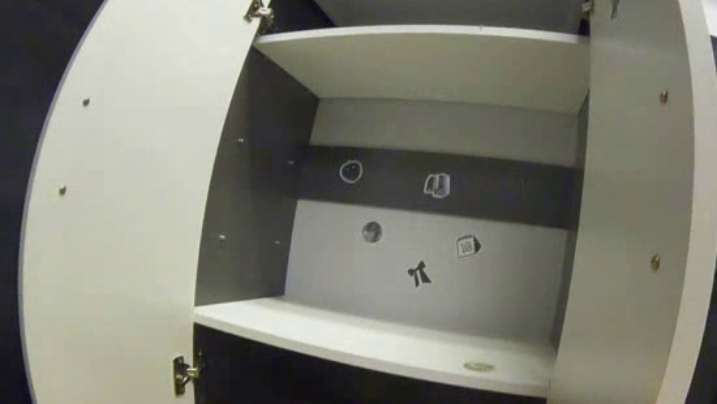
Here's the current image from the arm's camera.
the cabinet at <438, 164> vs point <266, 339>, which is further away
cabinet at <438, 164>
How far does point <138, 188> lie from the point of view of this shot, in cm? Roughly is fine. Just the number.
44
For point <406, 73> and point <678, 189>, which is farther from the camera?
point <406, 73>
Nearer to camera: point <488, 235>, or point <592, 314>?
point <592, 314>
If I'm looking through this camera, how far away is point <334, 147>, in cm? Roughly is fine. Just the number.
78
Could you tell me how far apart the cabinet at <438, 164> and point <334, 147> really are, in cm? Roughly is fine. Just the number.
20
